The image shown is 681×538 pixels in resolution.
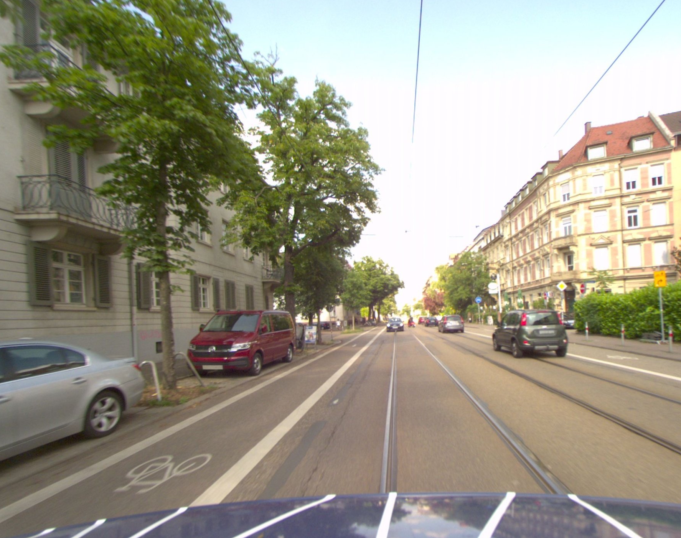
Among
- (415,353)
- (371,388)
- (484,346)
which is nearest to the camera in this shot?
(371,388)

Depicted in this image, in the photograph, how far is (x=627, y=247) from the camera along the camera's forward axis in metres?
29.4

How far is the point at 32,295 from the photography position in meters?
10.3

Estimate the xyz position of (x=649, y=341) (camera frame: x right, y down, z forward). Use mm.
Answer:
(12574, 2833, 12118)

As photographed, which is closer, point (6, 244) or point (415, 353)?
point (6, 244)

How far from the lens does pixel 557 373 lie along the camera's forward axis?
797 centimetres

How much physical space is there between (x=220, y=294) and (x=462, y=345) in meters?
12.9

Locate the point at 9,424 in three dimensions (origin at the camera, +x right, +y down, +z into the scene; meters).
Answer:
(-3.53, 1.73, 4.20)

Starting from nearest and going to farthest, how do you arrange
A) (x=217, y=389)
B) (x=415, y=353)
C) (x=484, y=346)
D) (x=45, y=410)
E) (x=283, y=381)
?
(x=45, y=410)
(x=217, y=389)
(x=283, y=381)
(x=415, y=353)
(x=484, y=346)

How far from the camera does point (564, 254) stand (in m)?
33.1

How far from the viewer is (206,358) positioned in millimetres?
9883

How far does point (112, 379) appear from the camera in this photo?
224 inches

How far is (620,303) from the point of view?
1489cm

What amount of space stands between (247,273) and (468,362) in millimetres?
15622

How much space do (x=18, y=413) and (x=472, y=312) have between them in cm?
5210

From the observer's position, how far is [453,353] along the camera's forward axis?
44.6 feet

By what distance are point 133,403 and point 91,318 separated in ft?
24.2

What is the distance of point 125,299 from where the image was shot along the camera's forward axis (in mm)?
13437

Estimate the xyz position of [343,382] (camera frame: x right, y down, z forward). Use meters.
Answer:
(0.14, 2.99, 8.96)

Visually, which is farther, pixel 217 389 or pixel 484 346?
pixel 484 346

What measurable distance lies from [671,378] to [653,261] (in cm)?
3009

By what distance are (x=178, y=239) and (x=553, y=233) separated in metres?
36.4

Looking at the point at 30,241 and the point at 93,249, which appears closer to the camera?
the point at 30,241
